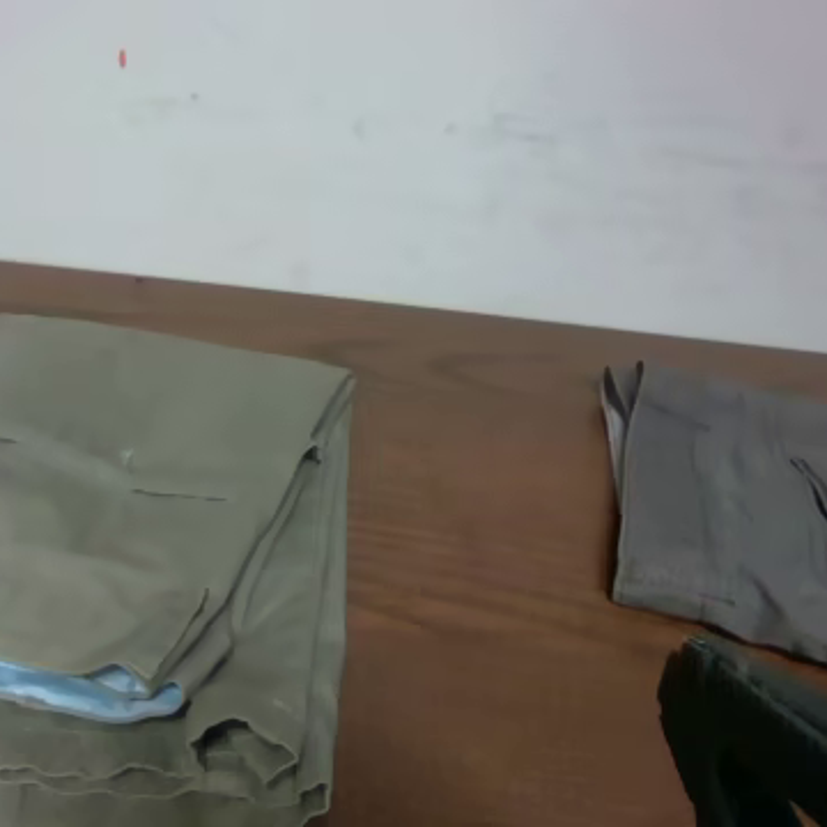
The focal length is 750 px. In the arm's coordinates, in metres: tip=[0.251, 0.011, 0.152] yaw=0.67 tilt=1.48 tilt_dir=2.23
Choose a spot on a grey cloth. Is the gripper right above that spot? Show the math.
Grey cloth: at (93, 467)
Spot straight below the gripper: below the image
Error right in the image ~ -0.090 m
Error up in the image ~ 0.220 m
Image right, in the arm's axes = (cos(yaw), sin(yaw)) = (cos(0.67), sin(0.67)) = (0.784, 0.621)
Image up, in the arm's axes = (-sin(yaw), cos(yaw)) = (-0.621, 0.784)
Move = error right * image right + error up * image up = -0.090 * (0.784, 0.621) + 0.220 * (-0.621, 0.784) = (-0.207, 0.117) m
Target = tip + move = (0.251, 0.011) + (-0.207, 0.117) = (0.044, 0.128) m
Length of the move = sqrt((-0.207)**2 + 0.117**2) = 0.238 m
Lined up (within 0.02 m)? 0.238 >= 0.02, so no
